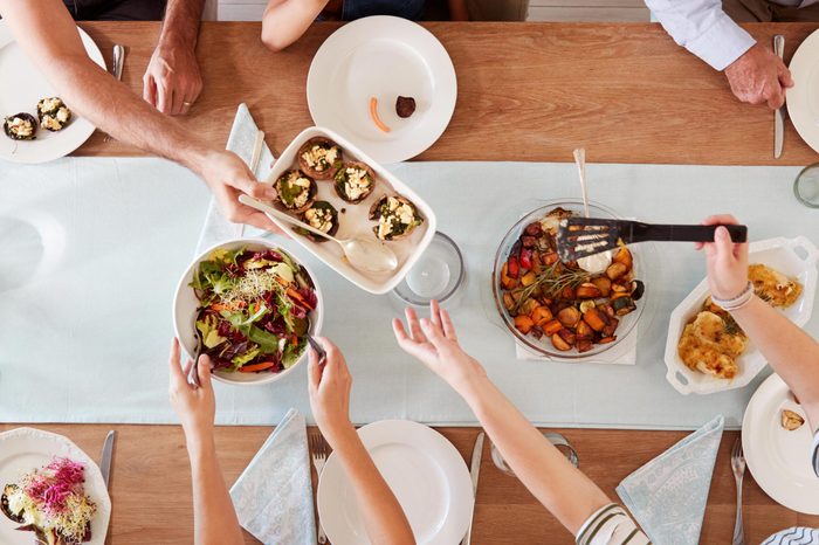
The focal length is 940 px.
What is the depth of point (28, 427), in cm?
169.0
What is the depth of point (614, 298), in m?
1.630
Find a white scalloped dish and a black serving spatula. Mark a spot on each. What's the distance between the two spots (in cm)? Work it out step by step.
White scalloped dish: pixel (751, 359), depth: about 163.2 cm
Black serving spatula: pixel (627, 230), depth: about 150.4 cm
Offset in the image plane: about 32.9 cm
Depth offset = 163.2 - 150.4 = 12.8 cm
Straight-line distance = sqrt(offset in the image plane^2 + depth offset^2) = sqrt(32.9^2 + 12.8^2) = 35.3 cm
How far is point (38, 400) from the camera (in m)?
1.707
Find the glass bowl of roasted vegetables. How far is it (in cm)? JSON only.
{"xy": [565, 288], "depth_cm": 163.7}
